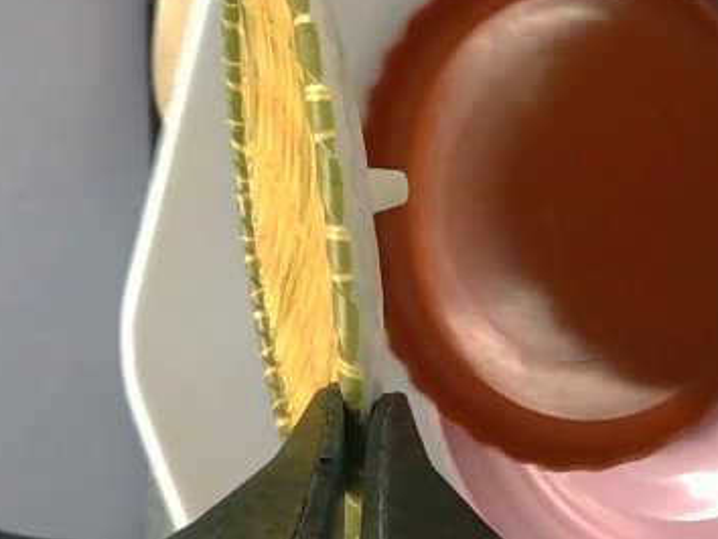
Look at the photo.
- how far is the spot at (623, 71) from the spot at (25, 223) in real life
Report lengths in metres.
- The distance is about 0.668 m.
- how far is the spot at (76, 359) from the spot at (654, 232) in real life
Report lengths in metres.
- The distance is about 0.695 m.
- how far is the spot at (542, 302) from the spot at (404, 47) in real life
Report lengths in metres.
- The distance is about 0.107 m.
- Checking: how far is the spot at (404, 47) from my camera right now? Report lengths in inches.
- About 11.7 in from the camera.
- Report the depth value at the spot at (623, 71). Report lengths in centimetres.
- The spot at (623, 71) sits about 24.7 cm away.
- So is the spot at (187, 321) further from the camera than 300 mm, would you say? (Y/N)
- Y
